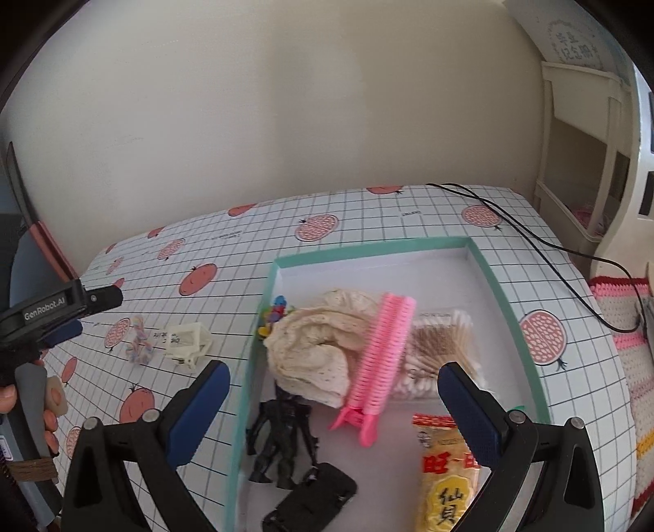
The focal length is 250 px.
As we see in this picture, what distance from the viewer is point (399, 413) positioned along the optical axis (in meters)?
0.166

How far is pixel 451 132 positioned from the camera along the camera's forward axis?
0.361m

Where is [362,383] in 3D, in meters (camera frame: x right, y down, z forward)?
(0.020, 0.060, 0.151)

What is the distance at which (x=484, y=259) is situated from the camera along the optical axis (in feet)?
0.719

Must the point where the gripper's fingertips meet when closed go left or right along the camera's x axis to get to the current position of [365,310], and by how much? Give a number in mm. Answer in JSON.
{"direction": "right", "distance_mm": 27}

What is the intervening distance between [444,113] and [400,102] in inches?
3.28

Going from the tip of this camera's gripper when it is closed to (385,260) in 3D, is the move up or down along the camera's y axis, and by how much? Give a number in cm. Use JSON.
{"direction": "up", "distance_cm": 6.7}

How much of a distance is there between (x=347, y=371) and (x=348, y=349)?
20mm

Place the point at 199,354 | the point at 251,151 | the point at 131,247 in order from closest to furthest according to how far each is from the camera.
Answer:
the point at 199,354
the point at 251,151
the point at 131,247

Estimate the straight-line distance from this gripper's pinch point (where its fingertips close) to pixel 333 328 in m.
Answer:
0.054

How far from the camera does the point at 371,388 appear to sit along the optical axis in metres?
0.148

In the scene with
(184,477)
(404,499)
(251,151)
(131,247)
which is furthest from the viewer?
(131,247)

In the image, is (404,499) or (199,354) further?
(199,354)

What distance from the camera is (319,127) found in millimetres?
397

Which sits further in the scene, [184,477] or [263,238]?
[263,238]

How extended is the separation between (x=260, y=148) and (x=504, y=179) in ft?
1.655

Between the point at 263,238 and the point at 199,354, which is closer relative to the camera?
the point at 199,354

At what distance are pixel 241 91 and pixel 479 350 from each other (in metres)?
0.546

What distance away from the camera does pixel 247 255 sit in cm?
35.0

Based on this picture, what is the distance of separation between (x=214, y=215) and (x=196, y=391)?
496 mm

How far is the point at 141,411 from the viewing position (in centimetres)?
19.7

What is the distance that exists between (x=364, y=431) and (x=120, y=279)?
1.888ft

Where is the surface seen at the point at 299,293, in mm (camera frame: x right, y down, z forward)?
(-35, 5, 270)

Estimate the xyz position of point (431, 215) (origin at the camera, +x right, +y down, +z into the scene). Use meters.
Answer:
(0.144, -0.106, 0.334)

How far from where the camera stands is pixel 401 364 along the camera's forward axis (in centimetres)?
16.5

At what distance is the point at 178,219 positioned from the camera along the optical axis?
0.575 m

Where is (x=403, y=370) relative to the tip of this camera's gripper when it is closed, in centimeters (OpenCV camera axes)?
(4.9, 2.0, 3.4)
